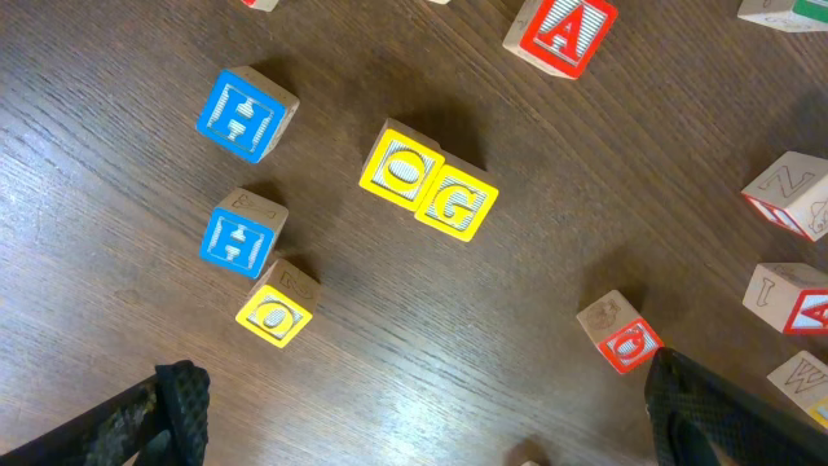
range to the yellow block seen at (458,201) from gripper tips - 118 mm
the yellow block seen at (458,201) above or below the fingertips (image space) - above
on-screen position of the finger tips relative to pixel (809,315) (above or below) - below
